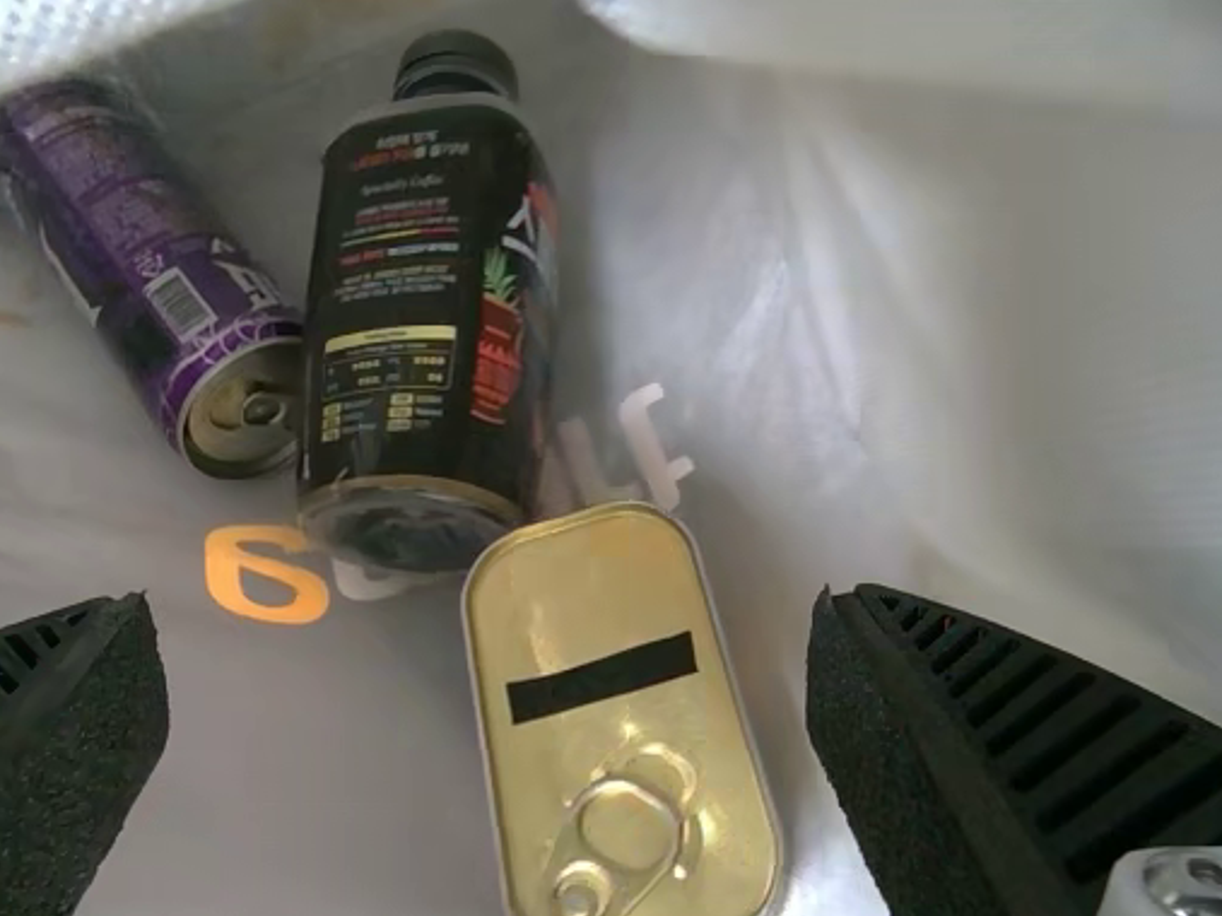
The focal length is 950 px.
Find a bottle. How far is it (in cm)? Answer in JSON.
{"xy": [430, 319], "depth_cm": 24.3}
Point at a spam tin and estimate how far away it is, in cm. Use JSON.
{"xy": [625, 750], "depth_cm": 20.6}
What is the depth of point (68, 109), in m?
0.349
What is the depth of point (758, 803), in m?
0.196
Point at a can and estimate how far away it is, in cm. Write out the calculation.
Location: (145, 254)
Endpoints: (90, 318), (226, 227)
Apparent size = √((226 − 90)² + (318 − 227)²) = 164 px
True size ≈ 5.5 cm
Depth = focal length × true size ÷ apparent size = 950 × 5.5 ÷ 164 = 31.9 cm
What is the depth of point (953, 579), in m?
0.248
